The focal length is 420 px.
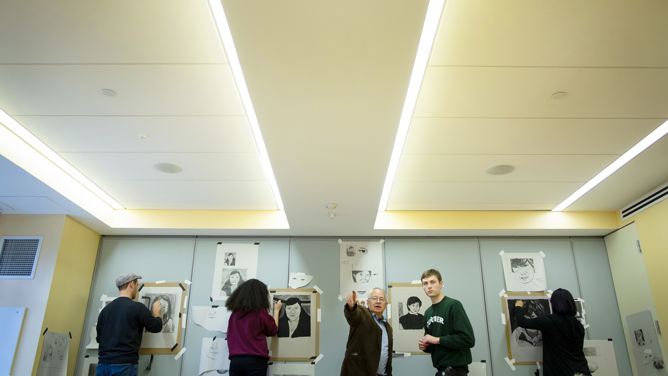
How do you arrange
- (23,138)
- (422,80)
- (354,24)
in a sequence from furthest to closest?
(23,138) > (422,80) > (354,24)

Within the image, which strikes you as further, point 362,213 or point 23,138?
point 362,213

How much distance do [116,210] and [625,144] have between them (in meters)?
4.92

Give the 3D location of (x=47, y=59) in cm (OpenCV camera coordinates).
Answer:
(-160, -72, 234)

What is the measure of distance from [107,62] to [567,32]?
2.48 m

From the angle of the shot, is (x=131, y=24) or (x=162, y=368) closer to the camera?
(x=131, y=24)

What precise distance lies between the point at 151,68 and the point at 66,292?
301cm

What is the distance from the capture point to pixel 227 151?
3361 millimetres

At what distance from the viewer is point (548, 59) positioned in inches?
91.8

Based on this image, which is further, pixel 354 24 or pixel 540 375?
pixel 540 375

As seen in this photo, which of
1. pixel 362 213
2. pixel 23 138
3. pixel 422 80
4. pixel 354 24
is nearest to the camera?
pixel 354 24

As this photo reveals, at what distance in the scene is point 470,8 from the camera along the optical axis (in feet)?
6.59

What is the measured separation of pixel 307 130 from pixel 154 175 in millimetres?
1914

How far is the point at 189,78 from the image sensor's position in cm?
248

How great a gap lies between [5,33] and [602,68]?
10.6 ft

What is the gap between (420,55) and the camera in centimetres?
230

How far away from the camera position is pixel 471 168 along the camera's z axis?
363 centimetres

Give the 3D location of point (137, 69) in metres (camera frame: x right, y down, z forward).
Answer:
(-1.13, -0.68, 2.41)

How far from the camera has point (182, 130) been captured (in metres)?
3.04

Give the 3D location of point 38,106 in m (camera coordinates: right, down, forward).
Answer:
(-1.96, -0.54, 2.77)

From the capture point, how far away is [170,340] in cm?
443

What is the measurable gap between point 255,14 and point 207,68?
0.78 metres

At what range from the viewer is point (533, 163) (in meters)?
3.55
